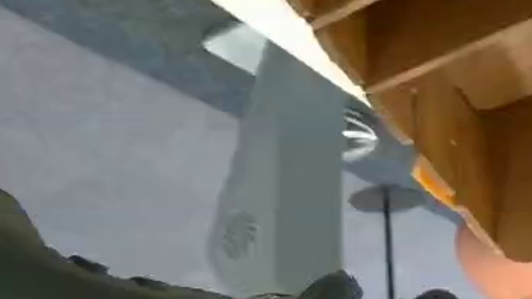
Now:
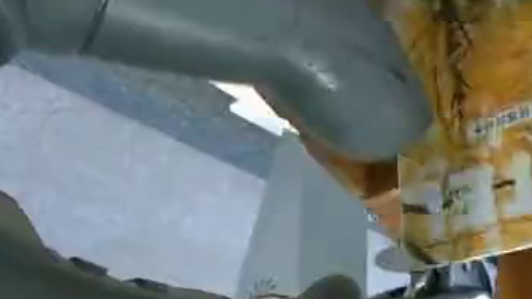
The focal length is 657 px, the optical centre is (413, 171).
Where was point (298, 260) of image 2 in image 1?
[276, 202]
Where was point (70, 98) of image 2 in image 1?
[41, 34]
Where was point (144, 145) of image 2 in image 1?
[117, 83]
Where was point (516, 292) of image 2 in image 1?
[487, 182]
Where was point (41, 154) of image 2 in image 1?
[12, 92]
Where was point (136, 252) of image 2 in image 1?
[108, 194]
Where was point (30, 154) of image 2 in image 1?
[1, 92]
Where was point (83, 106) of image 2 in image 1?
[55, 42]
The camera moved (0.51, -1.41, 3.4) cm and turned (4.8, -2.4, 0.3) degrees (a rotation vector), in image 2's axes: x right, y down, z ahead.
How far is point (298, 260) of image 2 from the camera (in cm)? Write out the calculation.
Match in image 1: (276, 202)
Lens distortion: small
Corrected for the turn = (276, 202) rotated by (-4.8, 2.4, -0.3) degrees = (304, 258)
Parallax in x = 304 − 298 = 6 px, too small to triangulate
Depth ≈ 126.3 cm
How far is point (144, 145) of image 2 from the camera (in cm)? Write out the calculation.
Match in image 1: (117, 83)
Lens distortion: small
Corrected for the turn = (117, 83) rotated by (-4.8, 2.4, -0.3) degrees = (151, 141)
Parallax in x = 151 − 144 = 7 px, too small to triangulate
Depth ≈ 175.4 cm
